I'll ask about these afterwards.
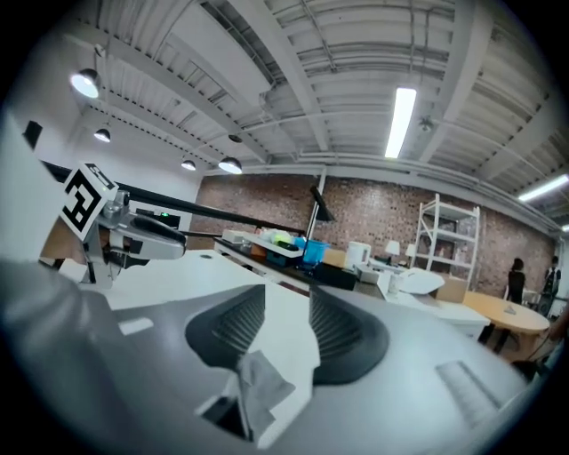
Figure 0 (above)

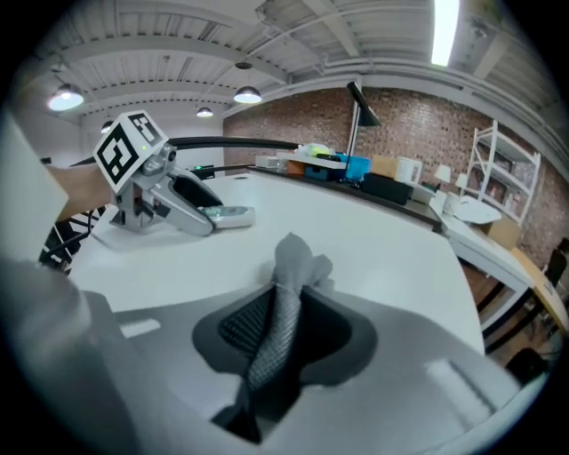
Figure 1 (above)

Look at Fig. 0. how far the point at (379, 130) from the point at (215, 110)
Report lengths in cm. About 313 cm, straight-line.
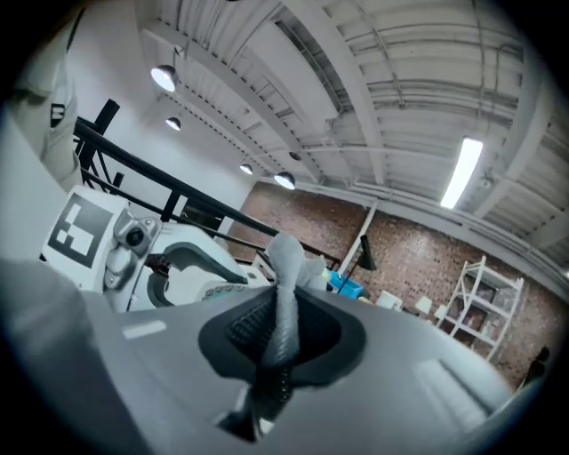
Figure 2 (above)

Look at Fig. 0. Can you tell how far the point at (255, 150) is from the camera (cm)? Looks like 324 cm.
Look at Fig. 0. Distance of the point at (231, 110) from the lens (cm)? The depth is 216 cm.
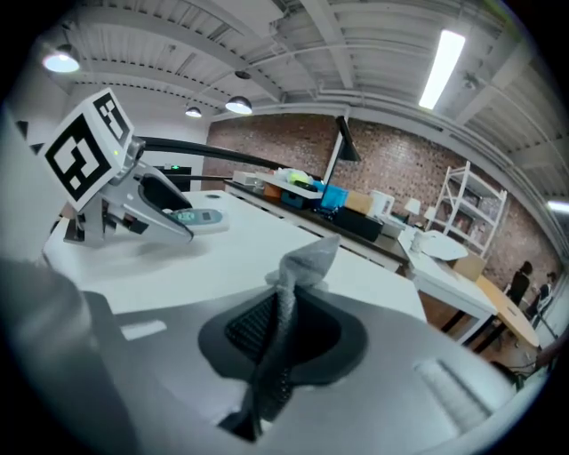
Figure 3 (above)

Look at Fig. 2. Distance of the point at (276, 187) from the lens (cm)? 540 cm or so.
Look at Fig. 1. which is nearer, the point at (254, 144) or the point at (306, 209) The point at (306, 209) is in front.
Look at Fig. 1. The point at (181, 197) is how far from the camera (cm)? That's 14 cm.
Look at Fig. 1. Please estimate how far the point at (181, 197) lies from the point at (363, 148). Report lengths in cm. My estimate is 284 cm.
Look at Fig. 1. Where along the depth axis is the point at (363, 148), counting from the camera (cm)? That's 212 cm.
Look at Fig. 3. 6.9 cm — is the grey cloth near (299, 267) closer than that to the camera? no
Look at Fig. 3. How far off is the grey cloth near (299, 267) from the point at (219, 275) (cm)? 13 cm or so.
